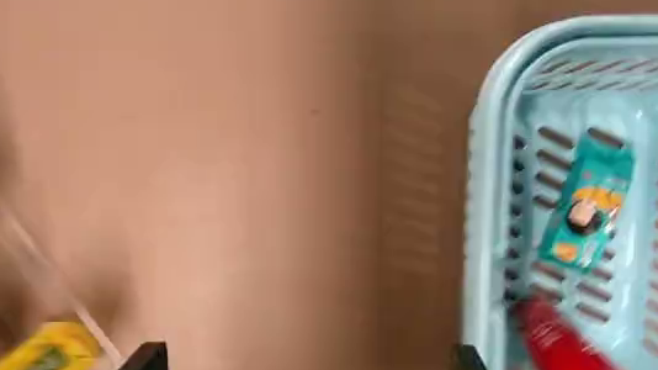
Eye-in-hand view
What forward advance puts the fingertips level with the small teal packet at (584,215)?
Close to 27.4 cm.

What's the along-axis gap between the gripper tips and the cola at (563,361)?
Around 21.9 cm to go.

Using the camera on my hand, how far up or down is the cola at (563,361) from where I point?
Nudge it 11.2 cm down.

Lateral offset, tool tip to the cola at (563,361)?
From here, 18.8 cm to the right.

Operator question: is the small teal packet at (584,215) to the gripper's left in this view? Answer yes or no.
No

